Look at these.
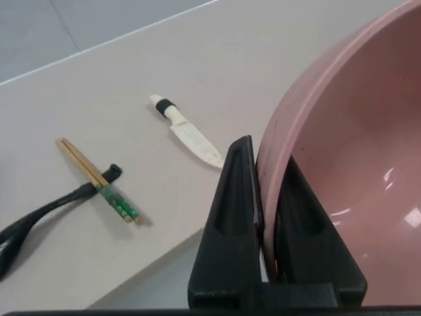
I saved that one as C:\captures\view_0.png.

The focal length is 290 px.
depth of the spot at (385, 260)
about 139 mm
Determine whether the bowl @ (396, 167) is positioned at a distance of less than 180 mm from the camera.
yep
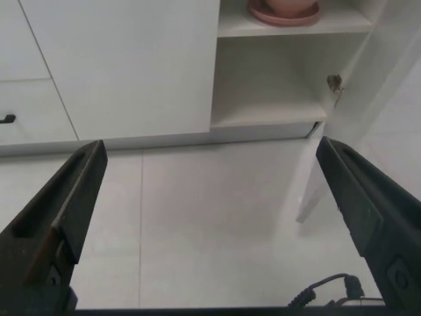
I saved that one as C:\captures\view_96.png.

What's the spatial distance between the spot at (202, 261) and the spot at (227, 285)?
about 82 mm
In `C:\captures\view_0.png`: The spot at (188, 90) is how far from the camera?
about 488 mm
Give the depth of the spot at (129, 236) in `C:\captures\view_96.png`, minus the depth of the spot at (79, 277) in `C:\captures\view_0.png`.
479 mm
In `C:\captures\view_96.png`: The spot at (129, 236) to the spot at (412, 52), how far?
about 766 mm
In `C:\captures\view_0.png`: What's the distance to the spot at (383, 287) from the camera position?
about 133 mm
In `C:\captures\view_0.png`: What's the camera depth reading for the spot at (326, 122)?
about 120 mm
